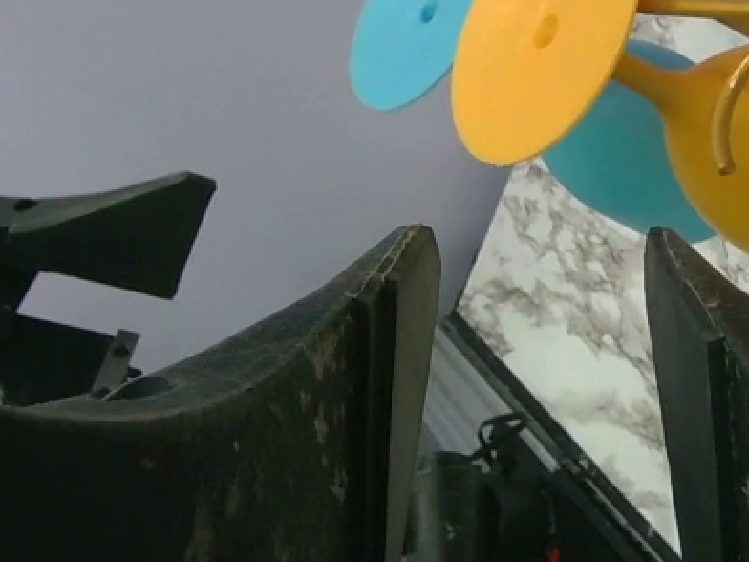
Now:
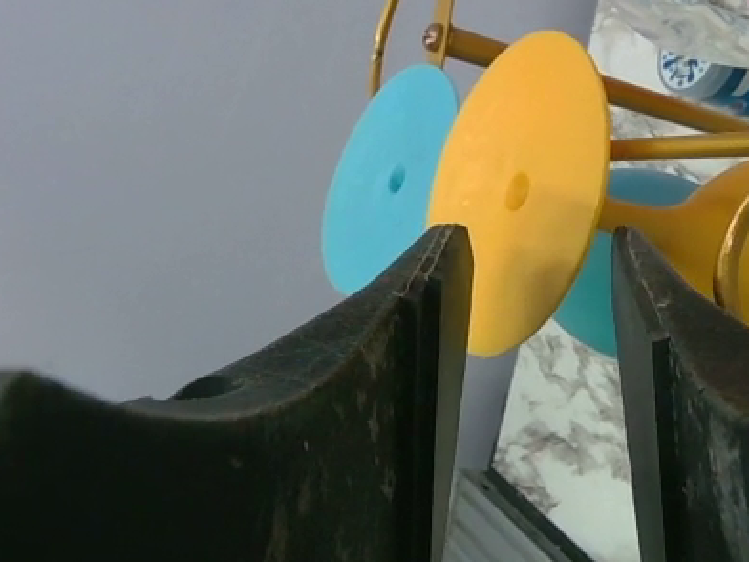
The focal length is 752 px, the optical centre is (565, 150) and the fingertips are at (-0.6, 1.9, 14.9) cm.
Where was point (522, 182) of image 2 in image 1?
[552, 24]
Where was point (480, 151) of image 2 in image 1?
out of view
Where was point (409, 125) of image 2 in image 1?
out of view
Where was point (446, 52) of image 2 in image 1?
out of view
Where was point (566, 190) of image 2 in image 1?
[592, 34]
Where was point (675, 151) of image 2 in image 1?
[693, 10]
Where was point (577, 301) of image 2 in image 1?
[574, 151]
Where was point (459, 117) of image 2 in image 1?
out of view
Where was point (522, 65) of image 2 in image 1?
out of view
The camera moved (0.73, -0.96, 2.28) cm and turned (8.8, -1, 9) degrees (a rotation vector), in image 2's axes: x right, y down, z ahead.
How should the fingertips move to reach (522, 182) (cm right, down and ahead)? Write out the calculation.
Same point in image 1: (552, 24)
Lens distortion: small
Without the rotation = (552, 24) rotated by (-8.8, 1, -9) degrees = (555, 143)
Parallax in y = 143 - 182 = -39 px
Pixels from centre = 143 - 150 = -7 px
Depth = (focal length * move down - pixels from centre * move ahead) / parallax = (752 * (-0.96) - (-7) * 2.28) / (-39) = (-721.92 - (-15.96)) / (-39) = -705.96 / (-39) = 18.1 cm
Right of the camera = (x - centre x) * depth / focal length = (522 - 565) * 18.1 / 752 = -1.0 cm
Down from the camera = (y - centre y) * depth / focal length = (182 - 150) * 18.1 / 752 = 0.8 cm
Offset = (right, down, depth) - fingertips = (-1.0, 0.8, 18.1) - (-0.6, 1.9, 14.9) = (-0.4, -1.1, 3.2) cm
Between the fingers? no
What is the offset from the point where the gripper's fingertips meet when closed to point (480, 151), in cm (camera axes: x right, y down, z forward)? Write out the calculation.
Same point in image 1: out of view, so can't triangulate
Depth by eye: about 18.9 cm
Right of the camera = (x - centre x) * depth / focal length = (480 - 565) * 18.9 / 752 = -2.1 cm
Down from the camera = (y - centre y) * depth / focal length = (151 - 150) * 18.9 / 752 = 0.0 cm
Offset = (right, down, depth) - fingertips = (-2.1, 0.0, 18.9) - (-0.6, 1.9, 14.9) = (-1.5, -1.9, 4.0) cm
Between the fingers? no
